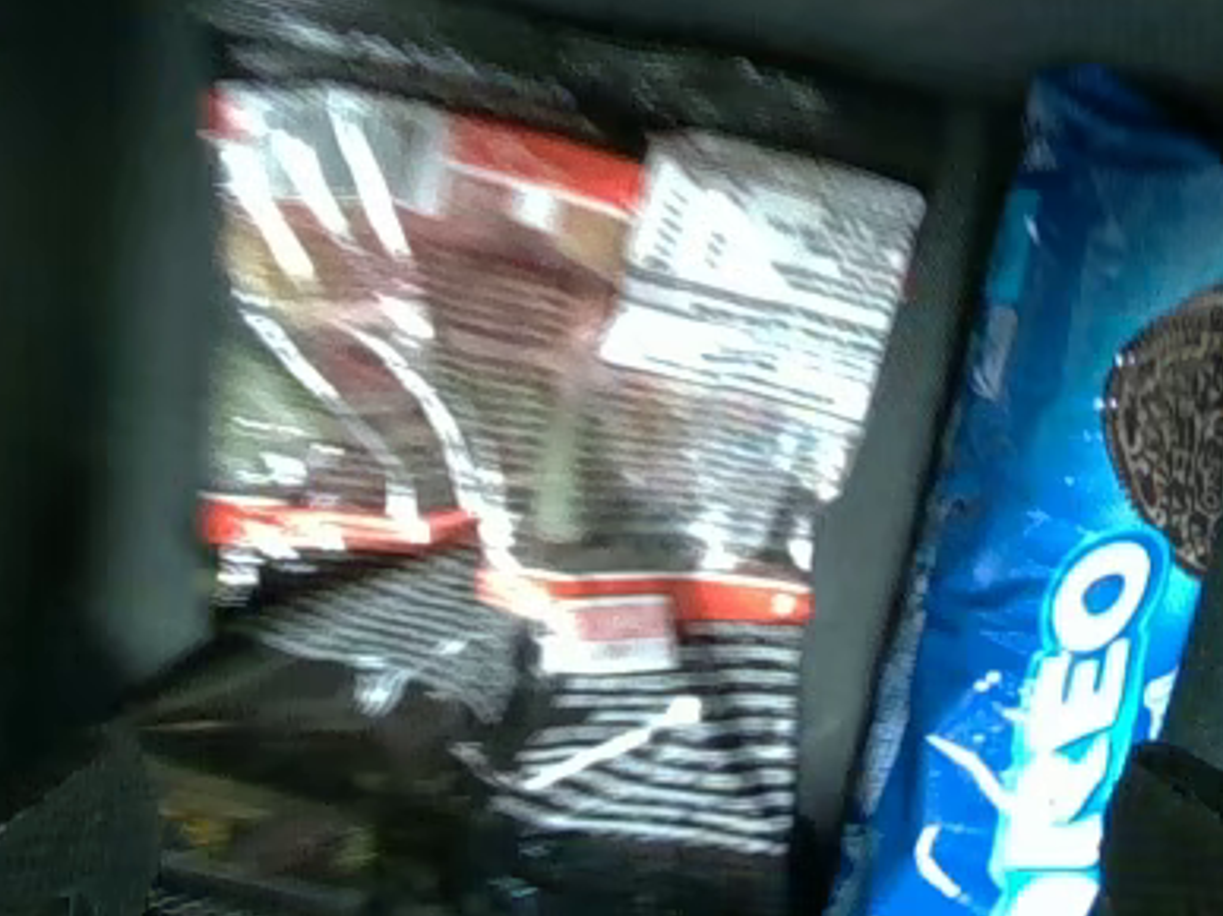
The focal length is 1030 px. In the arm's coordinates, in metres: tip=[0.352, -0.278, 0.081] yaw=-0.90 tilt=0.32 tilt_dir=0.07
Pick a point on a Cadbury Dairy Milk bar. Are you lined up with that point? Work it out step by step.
Cadbury Dairy Milk bar: at (1151, 229)
Going straight down, the gripper lands at: (534, 558)
Gap right in the picture ≈ 0.084 m
Gap up in the picture ≈ 0.052 m
Picture right, in the arm's axes = (cos(yaw), sin(yaw)) = (cos(-0.90), sin(-0.90)) = (0.622, -0.783)
Picture up, in the arm's axes = (-sin(yaw), cos(yaw)) = (0.783, 0.622)
Move = gap right × picture right + gap up × picture up = 0.084 × (0.622, -0.783) + 0.052 × (0.783, 0.622) = (0.093, -0.033) m
Goal = tip + move = (0.352, -0.278) + (0.093, -0.033) = (0.445, -0.311) m
Distance to move = √(0.093² + (-0.033)²) = 0.099 m
Lined up (within 0.02 m)? 0.099 ≥ 0.02, so no
